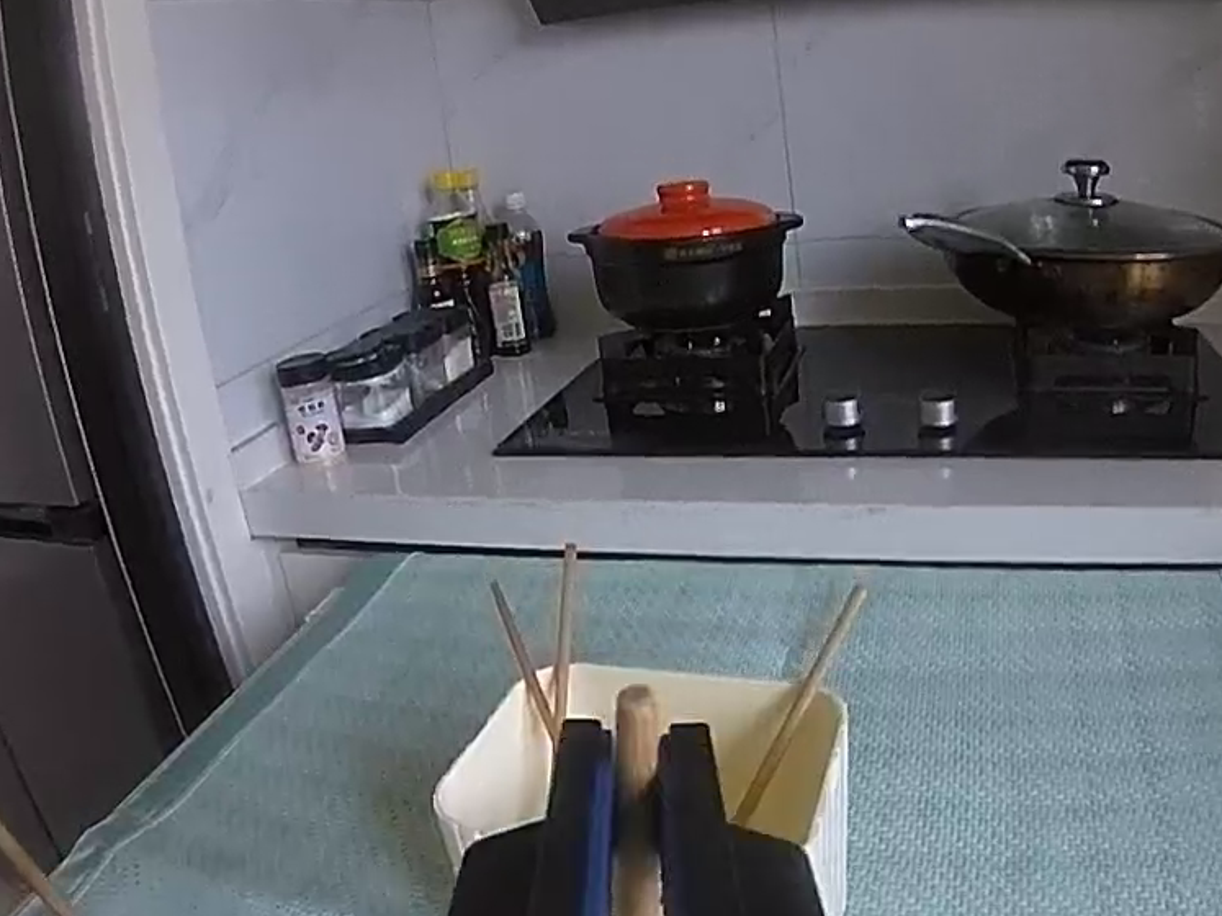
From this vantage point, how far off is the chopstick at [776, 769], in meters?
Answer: 0.448 meters
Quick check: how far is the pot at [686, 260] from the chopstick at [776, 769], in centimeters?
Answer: 64.8 centimeters
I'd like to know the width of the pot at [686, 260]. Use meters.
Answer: 0.210 meters
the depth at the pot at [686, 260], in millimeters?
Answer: 991 millimeters
